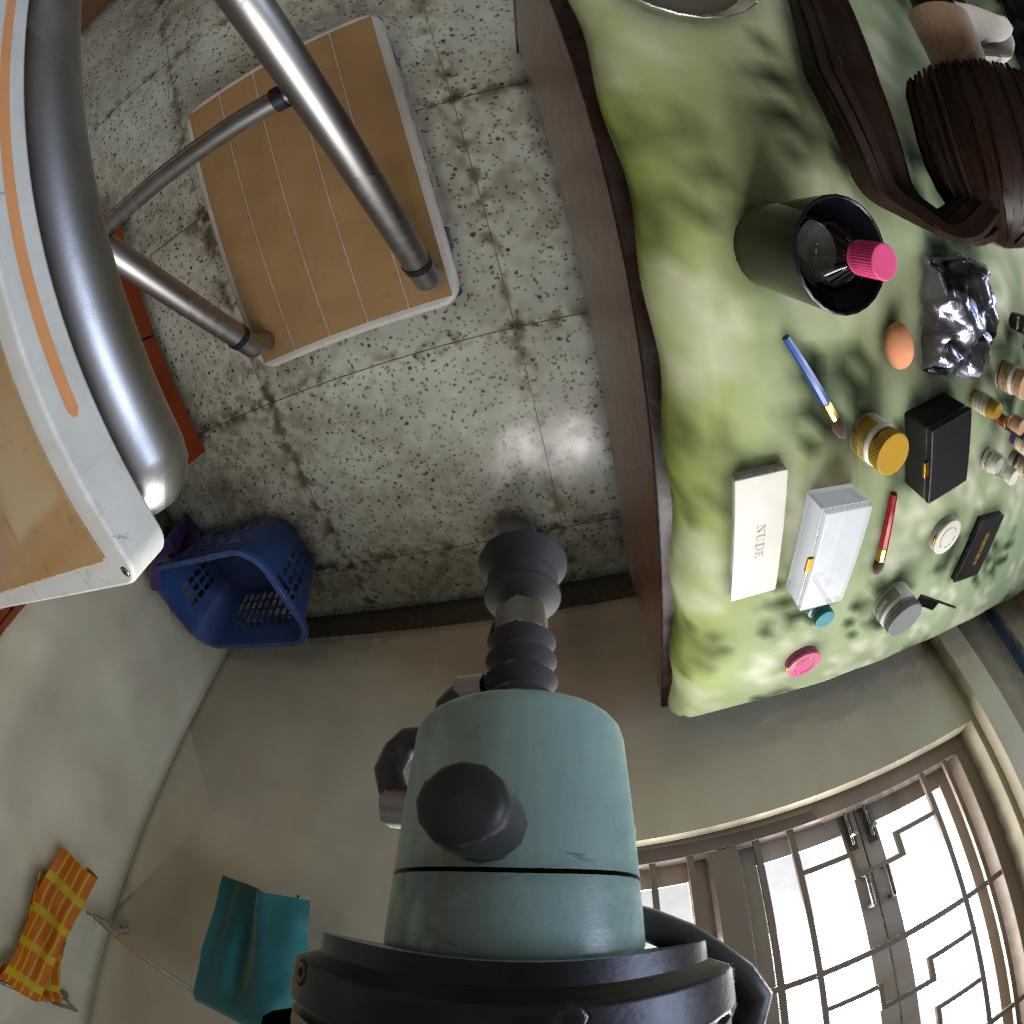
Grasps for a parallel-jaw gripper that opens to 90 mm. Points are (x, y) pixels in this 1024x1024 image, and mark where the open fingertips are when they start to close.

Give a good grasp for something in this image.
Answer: [[861, 469], [893, 415]]

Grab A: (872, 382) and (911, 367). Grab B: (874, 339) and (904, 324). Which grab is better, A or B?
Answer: B

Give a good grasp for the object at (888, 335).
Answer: [[878, 372], [903, 311]]

